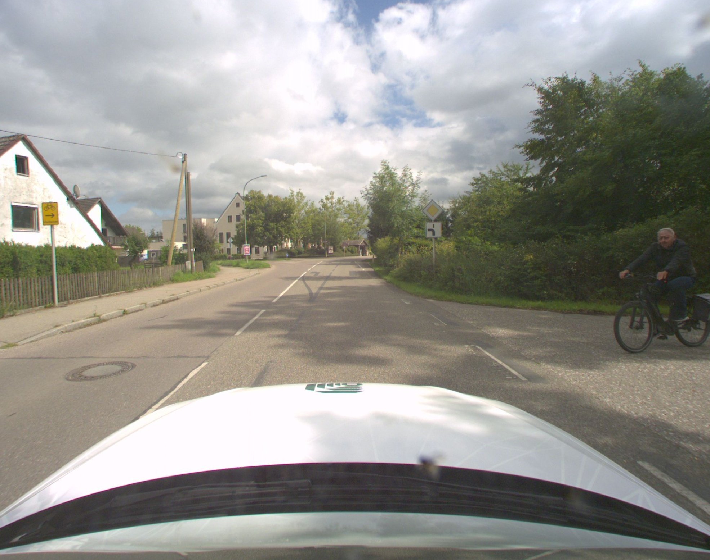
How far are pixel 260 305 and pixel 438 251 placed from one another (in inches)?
426

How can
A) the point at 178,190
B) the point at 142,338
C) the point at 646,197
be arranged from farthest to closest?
the point at 178,190 > the point at 646,197 > the point at 142,338

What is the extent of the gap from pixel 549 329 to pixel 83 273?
12.9m

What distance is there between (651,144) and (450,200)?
535 inches

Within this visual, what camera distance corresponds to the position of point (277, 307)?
9.75 m

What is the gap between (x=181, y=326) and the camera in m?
7.23

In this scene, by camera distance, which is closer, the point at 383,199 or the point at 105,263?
the point at 105,263

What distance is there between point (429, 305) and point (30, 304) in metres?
10.5

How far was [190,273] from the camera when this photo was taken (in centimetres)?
2038

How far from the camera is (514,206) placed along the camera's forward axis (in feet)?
52.0

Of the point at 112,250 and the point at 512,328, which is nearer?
the point at 512,328

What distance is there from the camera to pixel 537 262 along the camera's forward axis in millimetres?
10500

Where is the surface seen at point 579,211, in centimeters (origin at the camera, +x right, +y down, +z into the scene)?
(855, -263, 1389)

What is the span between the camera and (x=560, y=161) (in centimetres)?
1471

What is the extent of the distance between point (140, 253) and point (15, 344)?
2927 centimetres

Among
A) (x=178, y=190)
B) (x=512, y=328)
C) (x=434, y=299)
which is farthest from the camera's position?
(x=178, y=190)

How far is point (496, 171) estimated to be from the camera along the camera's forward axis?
24.9 metres

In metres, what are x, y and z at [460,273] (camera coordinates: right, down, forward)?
(3.51, -0.24, 12.10)

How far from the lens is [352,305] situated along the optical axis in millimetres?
9909

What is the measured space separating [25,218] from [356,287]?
17892mm

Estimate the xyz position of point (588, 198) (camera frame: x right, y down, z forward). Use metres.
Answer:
(7.64, -2.69, 11.94)

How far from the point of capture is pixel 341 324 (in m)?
7.43

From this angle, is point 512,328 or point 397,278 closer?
point 512,328
